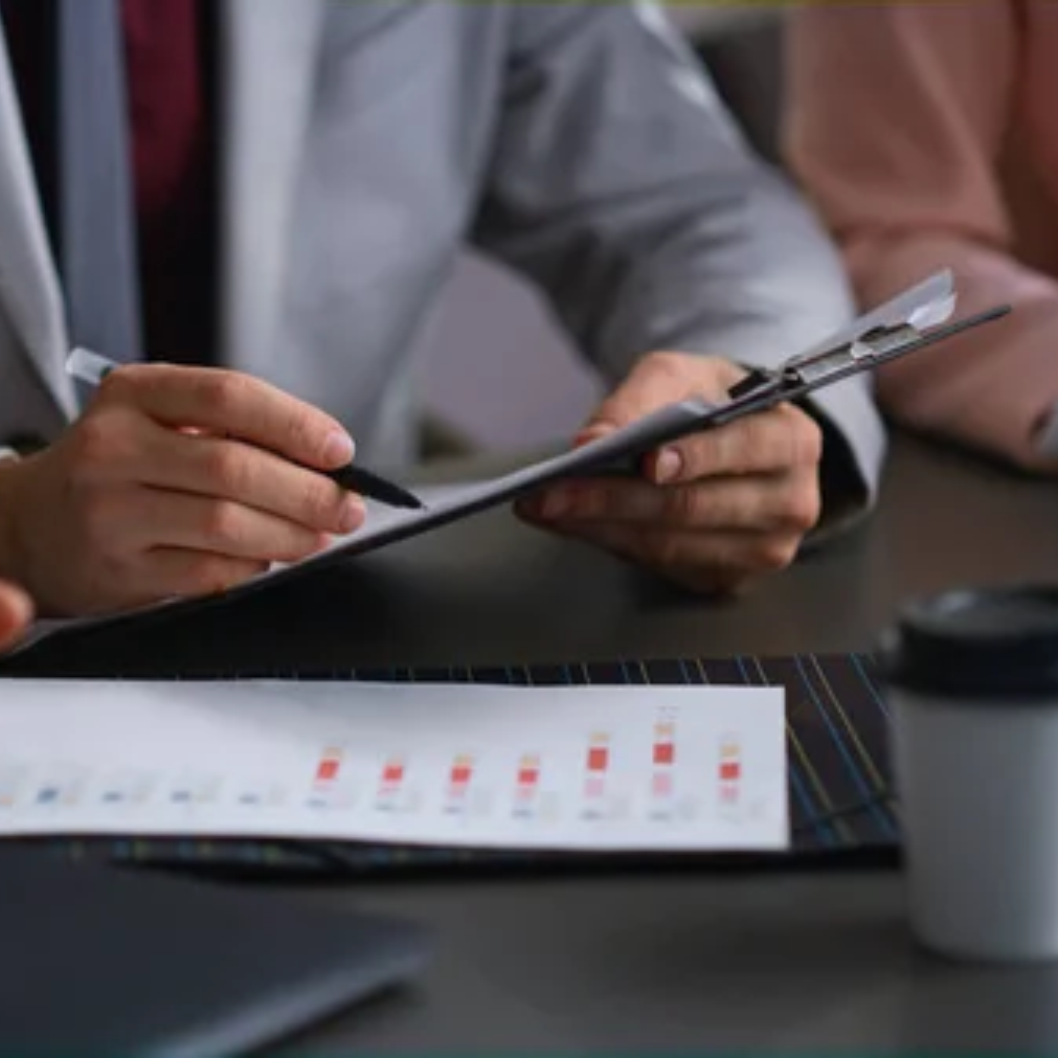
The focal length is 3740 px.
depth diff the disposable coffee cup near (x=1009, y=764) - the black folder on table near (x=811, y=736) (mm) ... -179
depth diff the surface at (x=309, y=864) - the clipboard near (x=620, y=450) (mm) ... -179
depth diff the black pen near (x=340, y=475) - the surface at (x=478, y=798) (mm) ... 172
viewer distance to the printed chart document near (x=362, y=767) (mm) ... 1172
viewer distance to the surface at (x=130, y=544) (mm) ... 1334
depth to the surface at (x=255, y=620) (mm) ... 1391
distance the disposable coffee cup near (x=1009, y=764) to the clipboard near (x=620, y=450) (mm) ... 300
